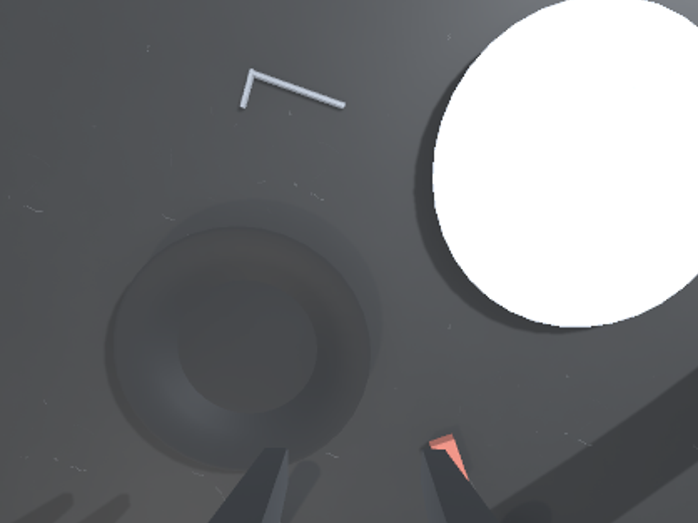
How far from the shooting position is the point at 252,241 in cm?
32.3

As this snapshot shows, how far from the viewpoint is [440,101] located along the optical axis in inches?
12.99

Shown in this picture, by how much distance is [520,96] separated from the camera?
32.3 centimetres

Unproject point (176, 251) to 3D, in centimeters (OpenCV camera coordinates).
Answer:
(-12.3, -0.6, 32.2)

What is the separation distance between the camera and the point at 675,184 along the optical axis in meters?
0.333

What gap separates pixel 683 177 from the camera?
33.1 centimetres

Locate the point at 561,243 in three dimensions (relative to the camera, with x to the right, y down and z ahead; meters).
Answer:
(0.160, -0.012, 0.338)

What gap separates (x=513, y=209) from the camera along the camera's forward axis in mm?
335

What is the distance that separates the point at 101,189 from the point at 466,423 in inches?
13.14

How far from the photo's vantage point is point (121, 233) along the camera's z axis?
13.34 inches

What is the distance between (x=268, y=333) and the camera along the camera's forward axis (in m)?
0.345
